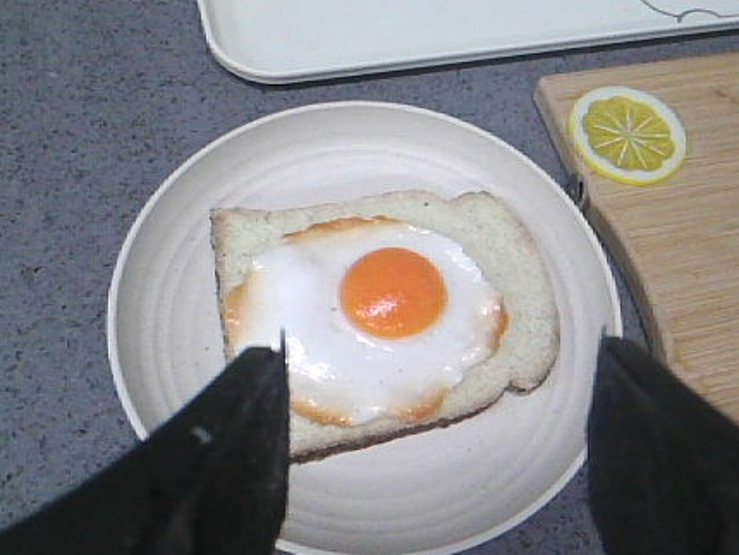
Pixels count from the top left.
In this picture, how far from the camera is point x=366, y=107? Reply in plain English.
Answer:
The distance from the camera to point x=366, y=107 is 378 millimeters.
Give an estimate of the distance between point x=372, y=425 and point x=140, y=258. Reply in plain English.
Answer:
Straight-line distance, point x=372, y=425 to point x=140, y=258: 112 millimeters.
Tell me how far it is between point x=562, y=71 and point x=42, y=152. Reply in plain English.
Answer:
In the real scene, point x=562, y=71 and point x=42, y=152 are separated by 259 millimeters, point to point.
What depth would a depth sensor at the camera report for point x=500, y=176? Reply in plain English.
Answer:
From the lens, point x=500, y=176 is about 375 millimeters away.
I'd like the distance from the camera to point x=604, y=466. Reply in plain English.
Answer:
Looking through the camera, point x=604, y=466 is about 107 millimeters away.
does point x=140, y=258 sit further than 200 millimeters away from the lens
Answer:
Yep.
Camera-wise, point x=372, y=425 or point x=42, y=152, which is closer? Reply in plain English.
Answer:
Comparing point x=372, y=425 with point x=42, y=152, the nearer to the camera is point x=372, y=425.
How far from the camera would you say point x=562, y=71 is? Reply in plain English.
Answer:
Relative to the camera, point x=562, y=71 sits at a depth of 438 millimeters.
